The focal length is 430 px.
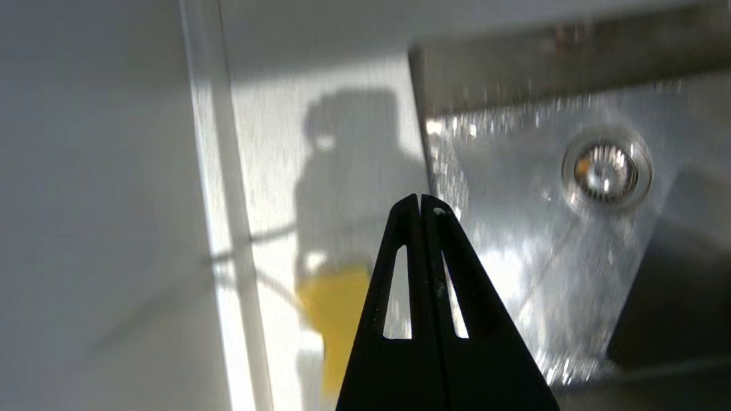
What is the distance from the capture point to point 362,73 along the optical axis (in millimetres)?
388

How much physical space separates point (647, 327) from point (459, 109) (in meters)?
0.375

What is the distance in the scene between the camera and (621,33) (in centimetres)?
42.8

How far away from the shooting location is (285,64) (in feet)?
1.282

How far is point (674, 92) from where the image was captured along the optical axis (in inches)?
21.77

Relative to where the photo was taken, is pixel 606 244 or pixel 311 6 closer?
pixel 311 6

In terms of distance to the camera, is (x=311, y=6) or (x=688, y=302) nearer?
(x=311, y=6)

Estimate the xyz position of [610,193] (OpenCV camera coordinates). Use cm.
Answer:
(32.4, -1.6, 55.6)

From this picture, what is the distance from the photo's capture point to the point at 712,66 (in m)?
0.518

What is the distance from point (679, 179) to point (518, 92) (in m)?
0.247

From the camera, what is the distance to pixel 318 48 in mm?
390

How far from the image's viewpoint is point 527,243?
56.3cm

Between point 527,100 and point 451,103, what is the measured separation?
101 mm

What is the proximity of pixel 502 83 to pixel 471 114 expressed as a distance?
77 millimetres

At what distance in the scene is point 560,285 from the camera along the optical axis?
1.820ft

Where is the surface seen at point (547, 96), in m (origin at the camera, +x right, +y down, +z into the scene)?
(0.236, -0.141, 0.553)
